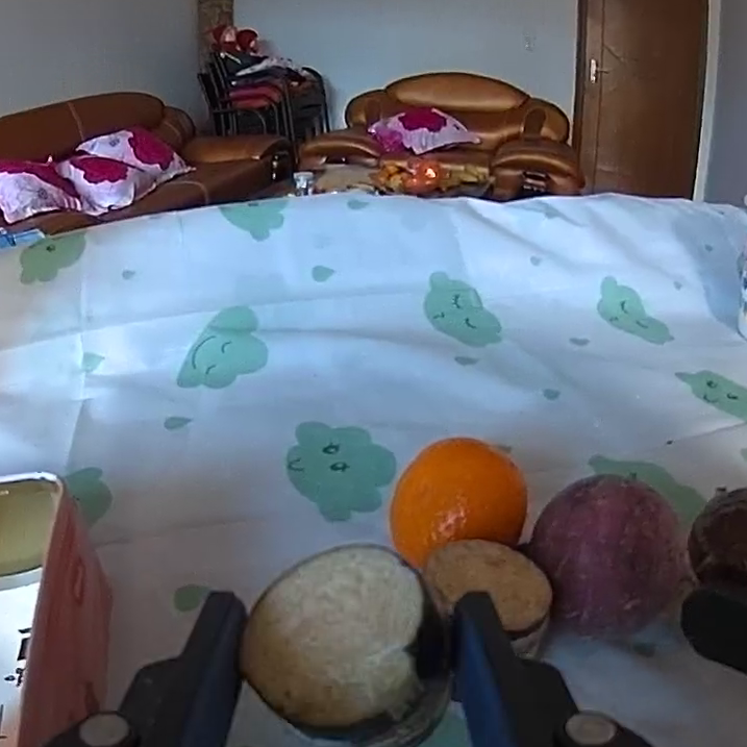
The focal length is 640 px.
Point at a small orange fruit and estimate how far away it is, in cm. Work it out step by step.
Pixel: (462, 490)
Edges: (390, 514), (523, 481)
Apparent size = sqrt((523 - 390)**2 + (514 - 481)**2) = 137 px
Real size ~ 4.3 cm
Distance = focal length * real size / apparent size = 640 * 4.3 / 137 = 20.1 cm
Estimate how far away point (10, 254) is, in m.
0.36
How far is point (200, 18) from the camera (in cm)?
368.0
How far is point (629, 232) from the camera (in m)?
0.41
